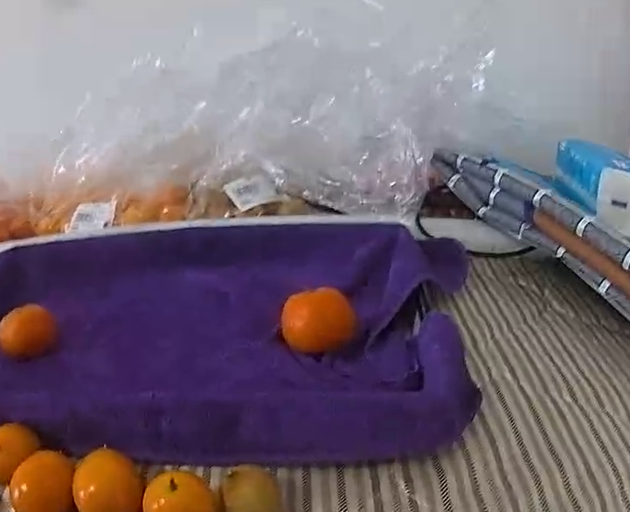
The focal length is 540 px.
Q1. Which is closer: the purple towel at column 175, row 371, point column 96, row 312?
A1. the purple towel at column 175, row 371

Q2. Checking: how far is point column 514, row 473 from my camera right now? A rough figure will do.
A2. 23 centimeters

Q3. Checking: how far is point column 514, row 473 from the purple towel at column 175, row 371? A rough figure will do.
A3. 20 centimeters

